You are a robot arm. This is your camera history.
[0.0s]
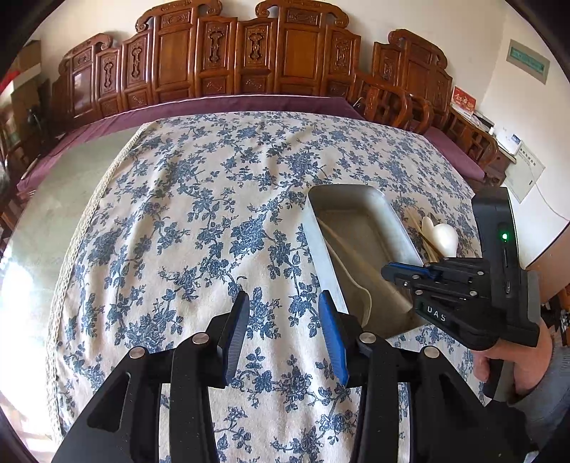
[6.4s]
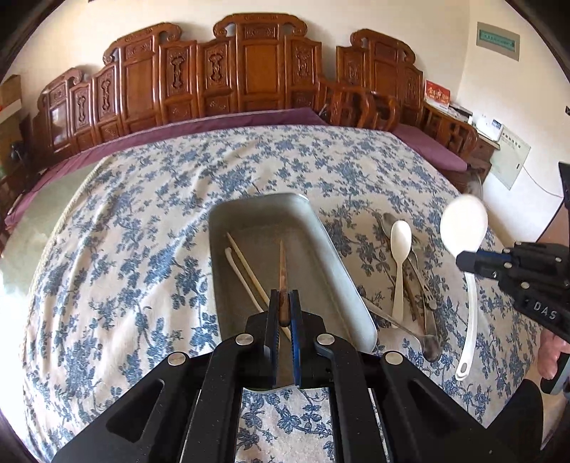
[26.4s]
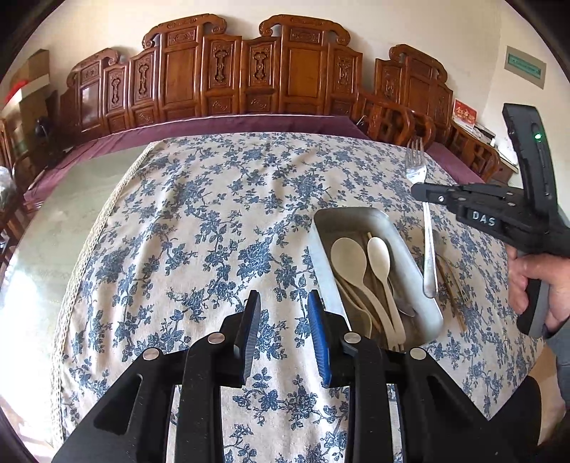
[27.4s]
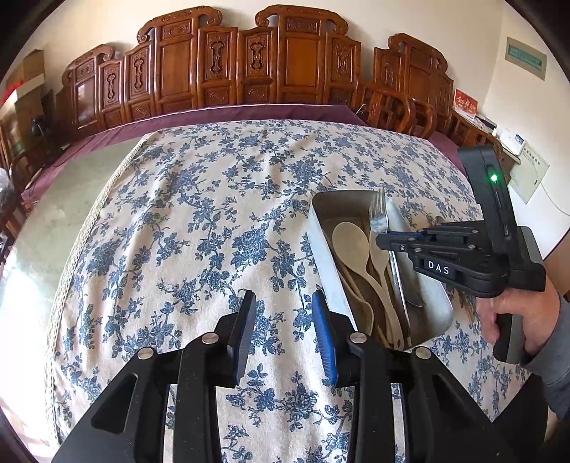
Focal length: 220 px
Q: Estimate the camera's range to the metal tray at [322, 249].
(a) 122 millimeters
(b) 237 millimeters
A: (b) 237 millimeters
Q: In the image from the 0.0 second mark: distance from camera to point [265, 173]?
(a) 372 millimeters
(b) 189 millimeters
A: (a) 372 millimeters
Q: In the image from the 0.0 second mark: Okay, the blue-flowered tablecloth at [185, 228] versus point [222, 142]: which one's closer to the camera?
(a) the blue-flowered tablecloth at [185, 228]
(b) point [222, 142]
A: (a) the blue-flowered tablecloth at [185, 228]
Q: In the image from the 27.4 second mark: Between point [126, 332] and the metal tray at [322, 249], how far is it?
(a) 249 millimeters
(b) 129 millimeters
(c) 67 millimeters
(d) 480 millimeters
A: (a) 249 millimeters
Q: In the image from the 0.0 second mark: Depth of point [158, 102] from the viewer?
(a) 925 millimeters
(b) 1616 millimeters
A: (a) 925 millimeters
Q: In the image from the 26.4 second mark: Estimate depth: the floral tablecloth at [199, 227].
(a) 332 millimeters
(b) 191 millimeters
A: (a) 332 millimeters
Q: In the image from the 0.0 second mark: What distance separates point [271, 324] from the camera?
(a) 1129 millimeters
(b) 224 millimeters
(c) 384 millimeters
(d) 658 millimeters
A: (b) 224 millimeters
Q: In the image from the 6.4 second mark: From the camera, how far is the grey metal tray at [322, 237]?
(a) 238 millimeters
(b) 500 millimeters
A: (a) 238 millimeters
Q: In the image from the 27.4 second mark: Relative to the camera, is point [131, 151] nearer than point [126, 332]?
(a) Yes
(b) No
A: (b) No
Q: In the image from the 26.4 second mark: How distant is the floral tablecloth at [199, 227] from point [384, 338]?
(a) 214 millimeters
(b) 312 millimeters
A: (b) 312 millimeters
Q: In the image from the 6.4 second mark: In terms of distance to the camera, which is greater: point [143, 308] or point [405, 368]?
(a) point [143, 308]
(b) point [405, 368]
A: (a) point [143, 308]
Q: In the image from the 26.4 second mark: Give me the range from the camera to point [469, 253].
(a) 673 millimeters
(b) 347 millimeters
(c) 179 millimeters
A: (b) 347 millimeters
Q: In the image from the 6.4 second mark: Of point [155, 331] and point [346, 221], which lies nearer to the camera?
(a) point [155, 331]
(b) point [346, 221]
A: (a) point [155, 331]
